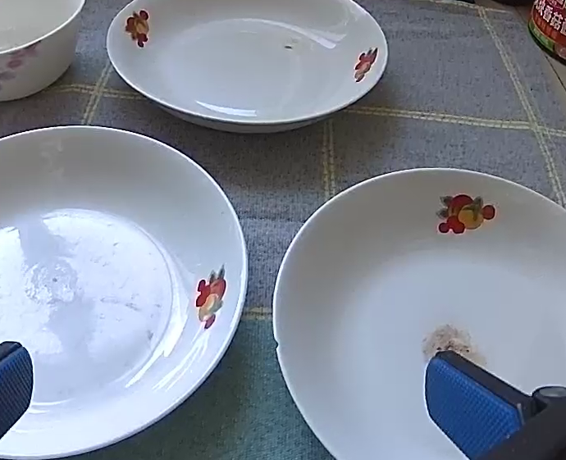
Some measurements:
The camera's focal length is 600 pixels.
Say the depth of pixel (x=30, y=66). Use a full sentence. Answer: The distance between the lens and pixel (x=30, y=66) is 13.3 inches.
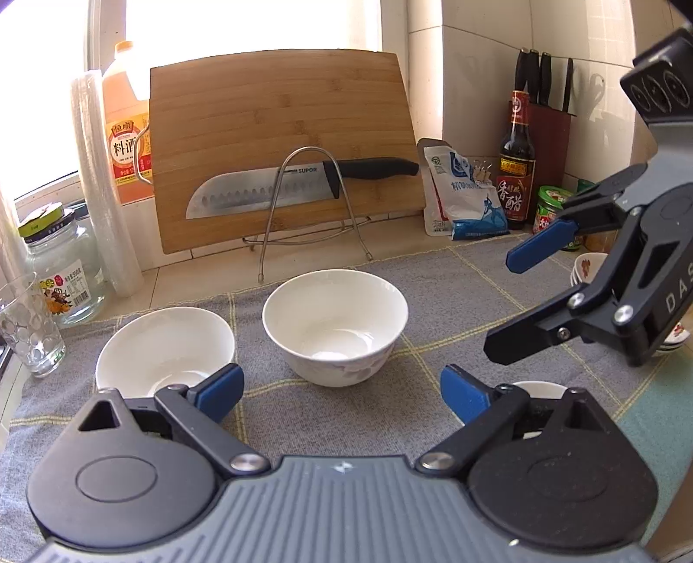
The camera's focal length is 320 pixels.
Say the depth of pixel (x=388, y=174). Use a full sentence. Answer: The distance between the lens and pixel (x=388, y=174) is 15.7 inches.
